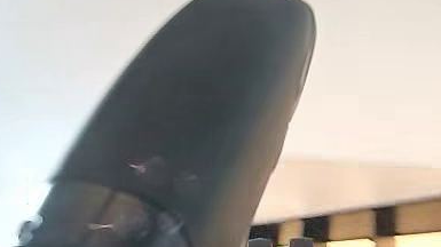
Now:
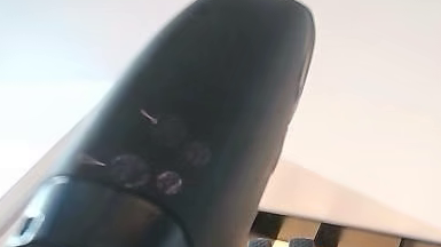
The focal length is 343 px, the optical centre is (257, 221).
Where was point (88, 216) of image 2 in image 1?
on the gripper
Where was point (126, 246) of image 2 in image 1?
on the gripper
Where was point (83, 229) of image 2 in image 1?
on the gripper
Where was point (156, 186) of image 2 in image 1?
on the gripper
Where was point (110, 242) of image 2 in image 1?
on the gripper
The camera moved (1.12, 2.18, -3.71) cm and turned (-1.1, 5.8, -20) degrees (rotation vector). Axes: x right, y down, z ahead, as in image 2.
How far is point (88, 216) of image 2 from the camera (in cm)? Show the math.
In image 1: it moves with the camera, so can't triangulate
Depth by eye ≈ 4.9 cm
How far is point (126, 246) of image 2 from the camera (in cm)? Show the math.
In image 1: it moves with the camera, so can't triangulate
Depth by eye ≈ 4.9 cm
